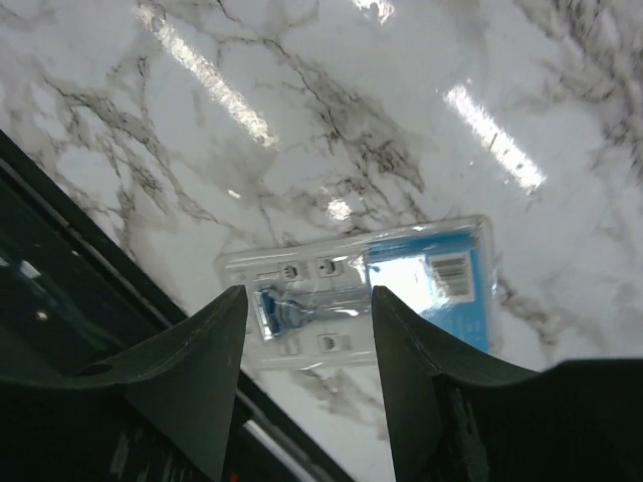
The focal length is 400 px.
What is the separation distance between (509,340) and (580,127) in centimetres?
14.6

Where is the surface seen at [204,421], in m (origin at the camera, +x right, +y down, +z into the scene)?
(-0.030, 0.044, 0.098)

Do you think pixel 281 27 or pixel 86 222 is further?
pixel 86 222

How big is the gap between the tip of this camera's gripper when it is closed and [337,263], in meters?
0.133

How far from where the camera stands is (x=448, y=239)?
0.252 metres

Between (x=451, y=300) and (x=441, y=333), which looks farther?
(x=451, y=300)

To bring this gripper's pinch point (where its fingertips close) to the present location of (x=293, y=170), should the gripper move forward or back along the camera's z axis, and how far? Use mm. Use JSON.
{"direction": "forward", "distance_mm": 117}

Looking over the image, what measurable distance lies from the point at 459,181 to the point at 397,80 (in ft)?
0.238

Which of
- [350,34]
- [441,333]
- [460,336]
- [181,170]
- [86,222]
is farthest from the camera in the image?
[86,222]

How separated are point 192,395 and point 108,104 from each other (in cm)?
26.1

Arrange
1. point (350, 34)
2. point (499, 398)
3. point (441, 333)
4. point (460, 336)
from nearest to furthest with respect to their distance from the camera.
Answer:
point (499, 398) < point (441, 333) < point (350, 34) < point (460, 336)

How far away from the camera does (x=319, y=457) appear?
34.6 cm

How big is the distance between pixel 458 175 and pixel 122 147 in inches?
9.30

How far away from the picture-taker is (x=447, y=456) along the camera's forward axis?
0.065 m

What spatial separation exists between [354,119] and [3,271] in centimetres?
33.3

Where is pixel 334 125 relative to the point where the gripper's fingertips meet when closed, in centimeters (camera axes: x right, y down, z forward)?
(1.2, -9.5, 10.2)

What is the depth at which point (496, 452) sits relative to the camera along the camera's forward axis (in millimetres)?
51

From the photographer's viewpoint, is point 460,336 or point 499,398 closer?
point 499,398

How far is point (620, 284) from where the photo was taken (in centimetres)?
24.8

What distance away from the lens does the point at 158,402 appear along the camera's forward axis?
7.1 centimetres

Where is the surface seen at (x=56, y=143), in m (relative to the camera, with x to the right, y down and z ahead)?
(-0.202, -0.076, 0.295)

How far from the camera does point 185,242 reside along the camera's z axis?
301 mm

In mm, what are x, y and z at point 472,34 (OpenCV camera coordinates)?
(83, -117, 220)

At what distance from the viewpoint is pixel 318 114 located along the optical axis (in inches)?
9.87

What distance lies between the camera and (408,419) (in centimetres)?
8.9

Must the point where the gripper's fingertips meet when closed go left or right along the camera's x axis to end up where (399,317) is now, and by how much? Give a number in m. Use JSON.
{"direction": "right", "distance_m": 0.027}
